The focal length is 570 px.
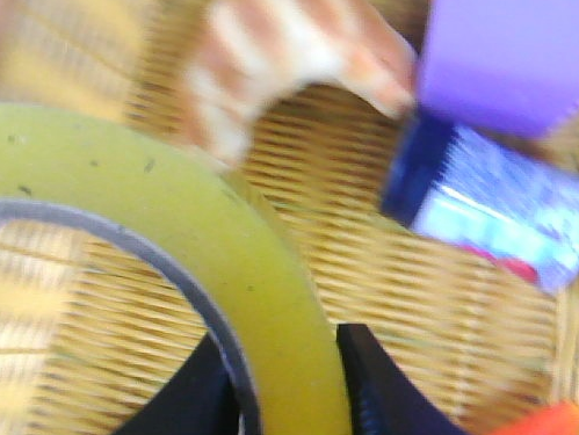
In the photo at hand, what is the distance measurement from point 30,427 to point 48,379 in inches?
0.82

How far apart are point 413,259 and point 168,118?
133 mm

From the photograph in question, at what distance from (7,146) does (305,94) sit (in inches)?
8.18

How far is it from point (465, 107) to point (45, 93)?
0.172m

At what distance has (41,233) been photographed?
0.241 m

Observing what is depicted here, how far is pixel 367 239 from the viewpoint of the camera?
10.41 inches

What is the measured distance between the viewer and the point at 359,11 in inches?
9.75

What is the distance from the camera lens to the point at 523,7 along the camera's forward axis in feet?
0.703

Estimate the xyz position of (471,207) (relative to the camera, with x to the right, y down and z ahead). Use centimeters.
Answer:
(7.1, -0.4, 22.3)

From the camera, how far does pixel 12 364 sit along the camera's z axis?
0.238m

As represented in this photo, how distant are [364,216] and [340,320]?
4.9 cm

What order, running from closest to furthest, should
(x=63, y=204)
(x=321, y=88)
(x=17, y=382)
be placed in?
(x=63, y=204), (x=17, y=382), (x=321, y=88)

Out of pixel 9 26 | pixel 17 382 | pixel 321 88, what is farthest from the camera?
pixel 321 88

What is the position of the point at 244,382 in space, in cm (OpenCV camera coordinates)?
(-0.7, 2.4, 8.3)

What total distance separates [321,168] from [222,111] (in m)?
0.056

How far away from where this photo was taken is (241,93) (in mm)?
244

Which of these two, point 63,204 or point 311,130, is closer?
point 63,204

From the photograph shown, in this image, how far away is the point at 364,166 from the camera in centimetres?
26.9

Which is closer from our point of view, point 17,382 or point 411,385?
point 411,385

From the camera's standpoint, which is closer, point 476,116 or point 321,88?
point 476,116

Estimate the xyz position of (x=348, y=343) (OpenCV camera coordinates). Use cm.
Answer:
(1.1, 2.2, 10.1)

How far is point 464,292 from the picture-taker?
25.9 centimetres

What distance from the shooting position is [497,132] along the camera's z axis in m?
0.255
